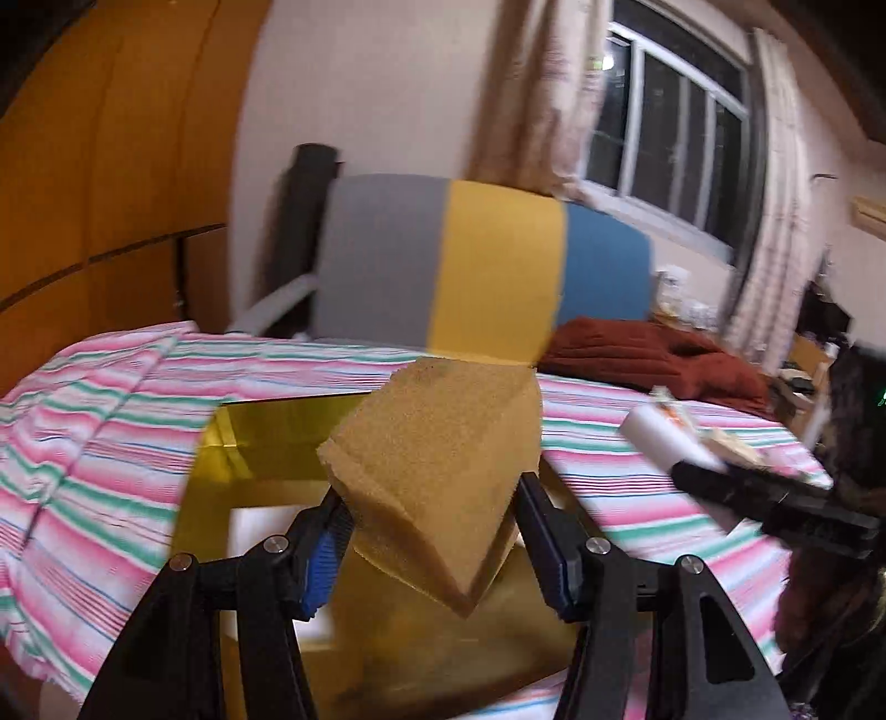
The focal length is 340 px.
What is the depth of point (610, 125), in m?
1.049
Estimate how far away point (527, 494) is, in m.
0.102
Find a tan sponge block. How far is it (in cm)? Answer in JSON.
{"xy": [426, 463], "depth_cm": 9.3}
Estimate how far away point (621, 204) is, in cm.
116.6
